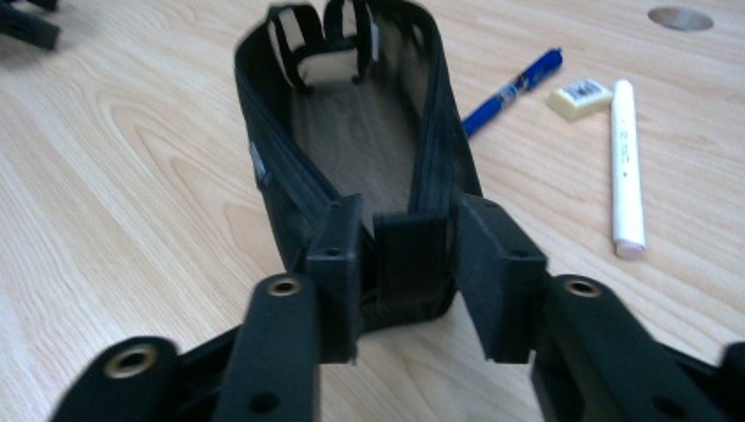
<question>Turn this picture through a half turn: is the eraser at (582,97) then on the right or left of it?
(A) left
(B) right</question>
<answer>(A)</answer>
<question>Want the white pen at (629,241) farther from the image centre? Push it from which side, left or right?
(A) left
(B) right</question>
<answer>(A)</answer>
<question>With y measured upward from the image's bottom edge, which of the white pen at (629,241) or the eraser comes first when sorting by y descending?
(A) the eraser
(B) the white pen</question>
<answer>(A)</answer>
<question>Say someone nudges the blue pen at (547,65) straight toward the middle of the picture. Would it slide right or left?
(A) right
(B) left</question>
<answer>(B)</answer>
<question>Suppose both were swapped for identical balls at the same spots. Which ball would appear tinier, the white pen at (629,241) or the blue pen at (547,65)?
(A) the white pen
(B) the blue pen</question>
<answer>(B)</answer>
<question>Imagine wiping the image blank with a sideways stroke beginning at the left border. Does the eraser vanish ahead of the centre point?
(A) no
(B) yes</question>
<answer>(A)</answer>
